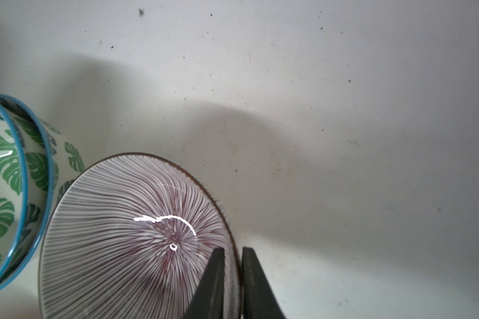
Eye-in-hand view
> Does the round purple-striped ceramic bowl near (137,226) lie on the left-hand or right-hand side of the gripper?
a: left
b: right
a
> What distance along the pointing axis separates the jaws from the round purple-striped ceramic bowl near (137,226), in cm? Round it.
3cm.
